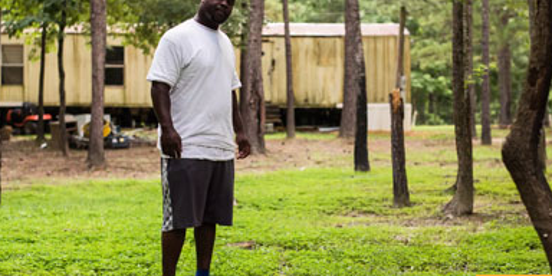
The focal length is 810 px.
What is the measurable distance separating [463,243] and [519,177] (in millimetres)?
3212

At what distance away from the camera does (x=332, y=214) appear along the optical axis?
9612 mm

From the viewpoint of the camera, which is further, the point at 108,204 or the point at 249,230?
the point at 108,204

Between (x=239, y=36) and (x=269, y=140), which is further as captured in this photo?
(x=269, y=140)

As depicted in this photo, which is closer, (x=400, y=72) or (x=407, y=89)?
(x=400, y=72)

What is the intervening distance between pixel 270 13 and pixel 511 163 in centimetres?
2967

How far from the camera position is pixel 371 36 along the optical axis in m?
28.8

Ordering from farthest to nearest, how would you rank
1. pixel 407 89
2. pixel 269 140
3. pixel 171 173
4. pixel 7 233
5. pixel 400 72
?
pixel 407 89 > pixel 269 140 > pixel 400 72 > pixel 7 233 > pixel 171 173

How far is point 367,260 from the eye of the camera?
247 inches

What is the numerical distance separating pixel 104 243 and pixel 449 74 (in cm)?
4357

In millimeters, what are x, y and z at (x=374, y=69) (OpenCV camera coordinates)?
(3499, -2426, 28868)

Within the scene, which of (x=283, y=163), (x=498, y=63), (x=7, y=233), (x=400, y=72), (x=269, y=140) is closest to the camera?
(x=7, y=233)

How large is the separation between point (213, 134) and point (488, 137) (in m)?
18.4

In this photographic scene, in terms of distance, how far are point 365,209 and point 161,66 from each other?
5492 mm

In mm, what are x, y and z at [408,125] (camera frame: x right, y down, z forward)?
(4837, -445, 29542)

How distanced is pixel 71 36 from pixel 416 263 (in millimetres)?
23148

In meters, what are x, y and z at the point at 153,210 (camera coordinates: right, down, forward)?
(-1.50, 0.88, 9.95)

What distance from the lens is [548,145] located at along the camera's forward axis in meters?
21.1

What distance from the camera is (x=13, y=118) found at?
27.4 metres

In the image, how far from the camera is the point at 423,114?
52.4 metres

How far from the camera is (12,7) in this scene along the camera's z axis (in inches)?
824

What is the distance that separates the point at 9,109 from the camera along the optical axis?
27.9 meters

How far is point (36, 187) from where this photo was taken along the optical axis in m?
13.4
